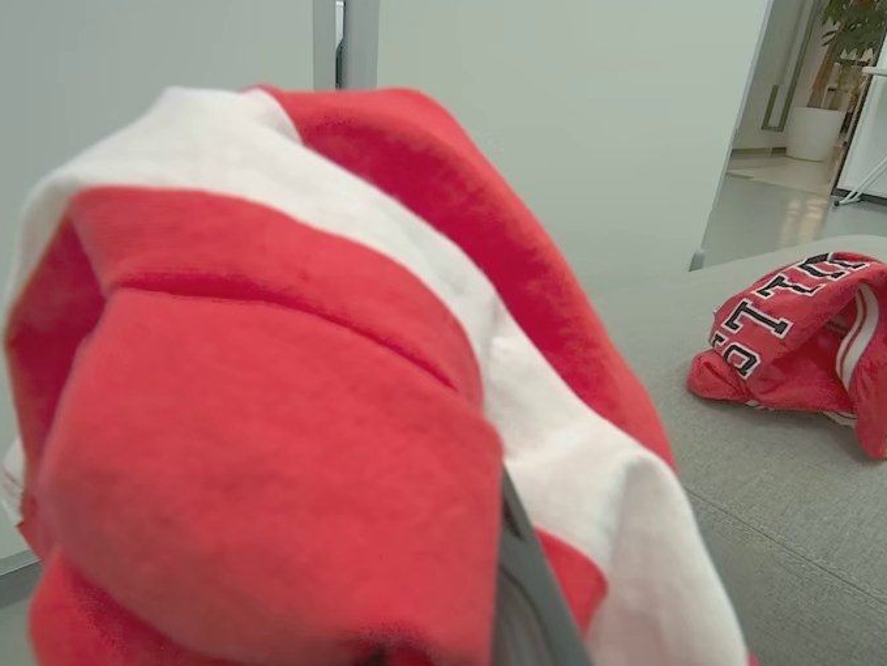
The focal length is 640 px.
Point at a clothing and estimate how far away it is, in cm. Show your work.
Position in the image: (817, 336)
Edge pixels: (799, 409), (854, 253)
Size in pixels = √((854 - 799)² + (409 - 253)²) = 165 px
True size ≈ 10.8 cm
Distance from the camera = focal length · true size / size in pixels = 640 · 10.8 / 165 = 41.9 cm
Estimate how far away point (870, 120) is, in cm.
311.7
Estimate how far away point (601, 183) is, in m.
1.036
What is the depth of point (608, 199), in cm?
106.4
